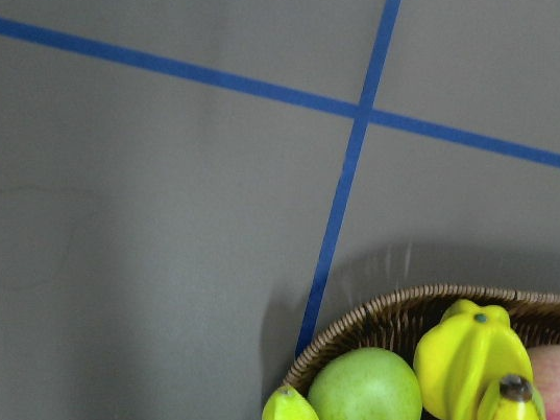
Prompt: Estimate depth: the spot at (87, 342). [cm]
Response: Maybe 32.4 cm.

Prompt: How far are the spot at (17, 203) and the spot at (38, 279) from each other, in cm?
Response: My estimate is 5.1 cm.

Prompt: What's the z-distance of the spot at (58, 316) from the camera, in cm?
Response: Around 31.8 cm.

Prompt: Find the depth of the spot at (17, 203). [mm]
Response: 300 mm.

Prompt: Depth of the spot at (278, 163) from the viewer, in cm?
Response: About 31.9 cm.

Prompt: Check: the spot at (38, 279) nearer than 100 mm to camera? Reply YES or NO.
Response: NO

